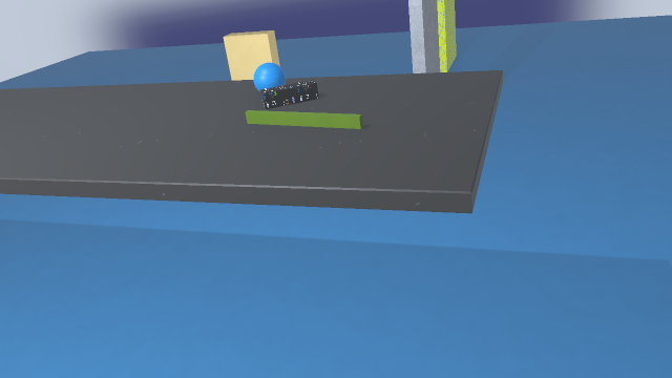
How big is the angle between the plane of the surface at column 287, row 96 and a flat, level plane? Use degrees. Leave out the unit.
90
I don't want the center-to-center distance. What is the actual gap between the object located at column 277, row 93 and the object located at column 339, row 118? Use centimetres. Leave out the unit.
7.0
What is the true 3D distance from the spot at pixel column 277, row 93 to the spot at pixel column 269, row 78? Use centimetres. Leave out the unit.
7.0
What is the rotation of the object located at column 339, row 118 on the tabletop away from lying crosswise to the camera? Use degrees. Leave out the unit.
26
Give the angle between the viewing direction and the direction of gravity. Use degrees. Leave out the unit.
65
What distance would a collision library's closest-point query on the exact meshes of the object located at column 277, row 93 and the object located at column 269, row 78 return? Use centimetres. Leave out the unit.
3.5
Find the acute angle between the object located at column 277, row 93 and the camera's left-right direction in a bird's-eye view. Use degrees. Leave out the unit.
17
